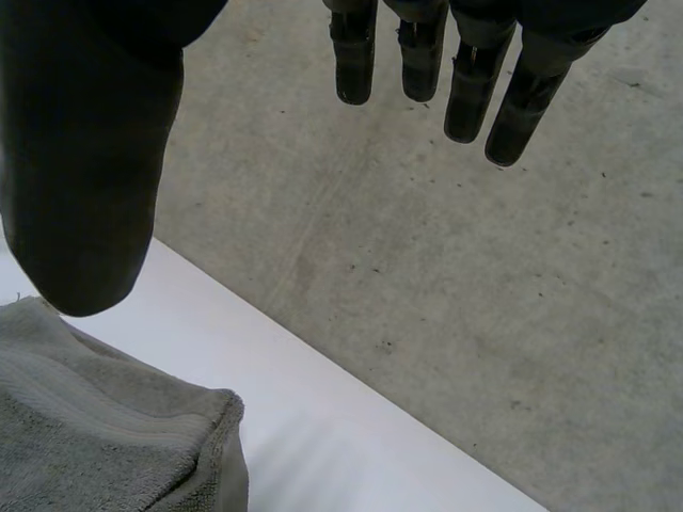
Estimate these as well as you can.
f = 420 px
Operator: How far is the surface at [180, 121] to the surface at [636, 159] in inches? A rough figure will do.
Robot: Approx. 29 inches.
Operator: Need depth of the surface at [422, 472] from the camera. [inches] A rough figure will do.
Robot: Approx. 21 inches.
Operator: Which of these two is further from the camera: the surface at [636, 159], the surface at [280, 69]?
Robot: The surface at [280, 69].
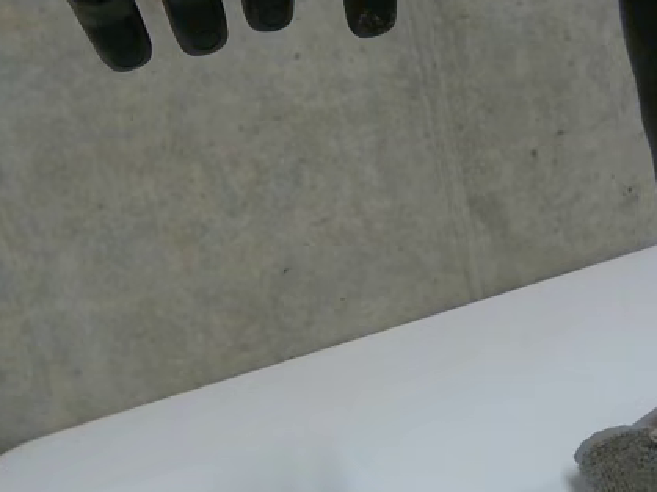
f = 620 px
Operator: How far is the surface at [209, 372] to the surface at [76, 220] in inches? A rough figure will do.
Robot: Approx. 8 inches.
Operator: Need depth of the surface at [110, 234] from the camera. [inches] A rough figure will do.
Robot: Approx. 26 inches.
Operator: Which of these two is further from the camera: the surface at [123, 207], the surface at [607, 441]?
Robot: The surface at [123, 207].
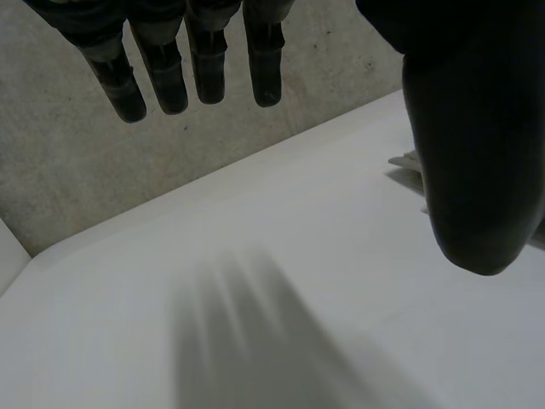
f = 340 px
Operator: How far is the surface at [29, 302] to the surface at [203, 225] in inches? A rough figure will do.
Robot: Approx. 9 inches.
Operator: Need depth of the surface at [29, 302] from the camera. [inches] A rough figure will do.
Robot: Approx. 17 inches.
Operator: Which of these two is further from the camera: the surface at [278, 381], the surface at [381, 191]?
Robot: The surface at [381, 191].
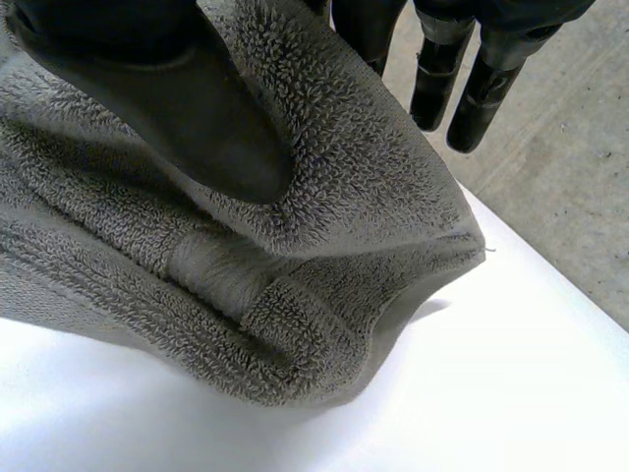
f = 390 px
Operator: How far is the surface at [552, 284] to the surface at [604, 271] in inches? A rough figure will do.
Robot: Approx. 4 inches.
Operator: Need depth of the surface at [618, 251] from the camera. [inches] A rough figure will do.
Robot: Approx. 20 inches.
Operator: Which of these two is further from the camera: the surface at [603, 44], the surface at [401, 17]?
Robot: The surface at [401, 17].
